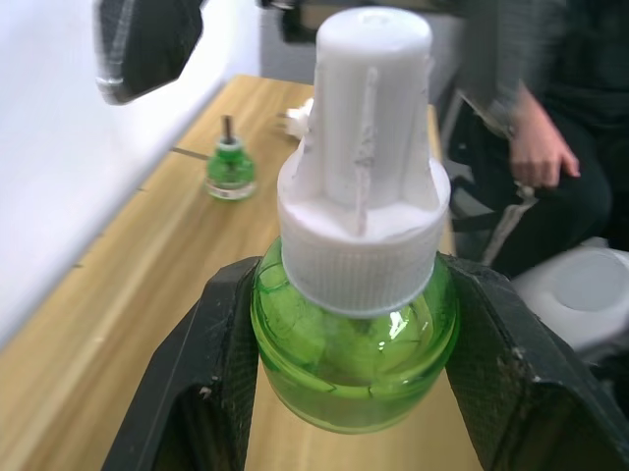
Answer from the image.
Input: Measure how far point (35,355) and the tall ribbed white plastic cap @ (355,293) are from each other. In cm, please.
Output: 25.3 cm
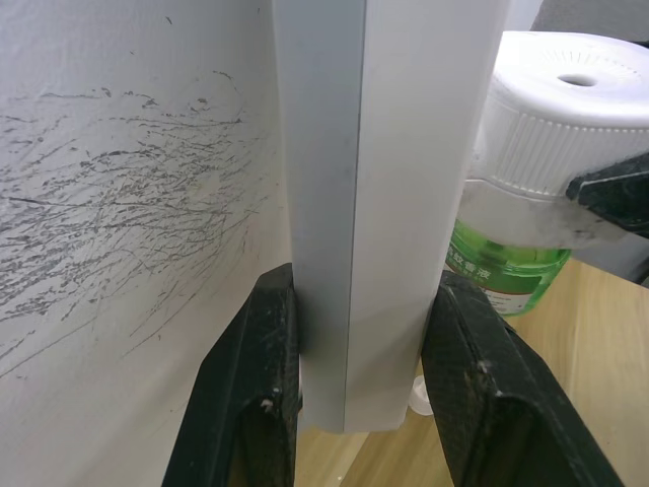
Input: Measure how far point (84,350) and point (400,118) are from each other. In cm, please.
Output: 11.6 cm
